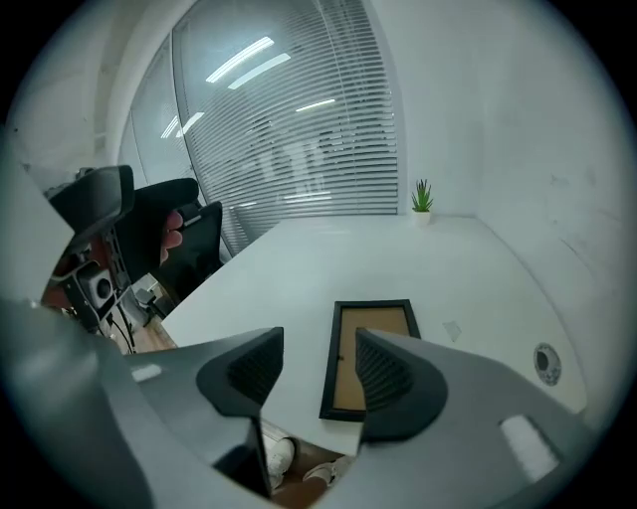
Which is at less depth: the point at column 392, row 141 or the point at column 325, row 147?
The point at column 392, row 141
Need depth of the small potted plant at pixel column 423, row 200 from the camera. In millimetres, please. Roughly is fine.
409 mm
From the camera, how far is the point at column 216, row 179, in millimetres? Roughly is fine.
749 mm
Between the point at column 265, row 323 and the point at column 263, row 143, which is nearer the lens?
The point at column 265, row 323
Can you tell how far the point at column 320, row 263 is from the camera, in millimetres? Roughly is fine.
361 mm
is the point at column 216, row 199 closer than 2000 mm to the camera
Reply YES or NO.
YES
